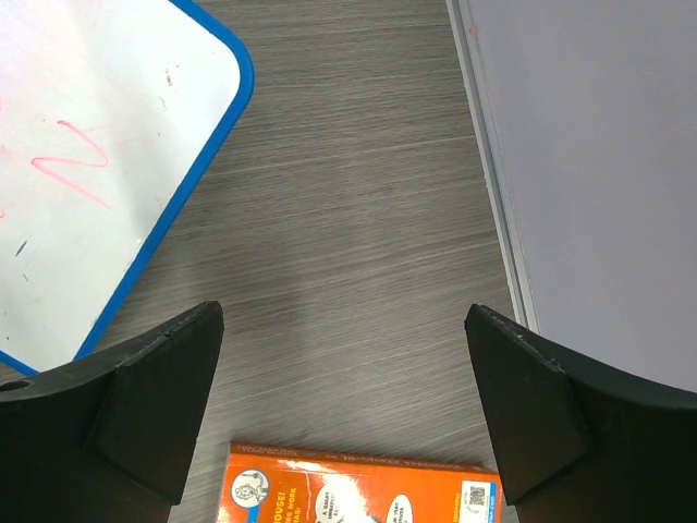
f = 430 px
Prompt: Left or right of the claw is the whiteboard located at 124,93?
Response: Left

Prompt: Say whether the arm needs to shift left or right to align with the orange booklet.
Response: Left

Prompt: How much more must the gripper move forward for its fingers to be level with the whiteboard located at 124,93 in inches?
Response: 3.6 inches

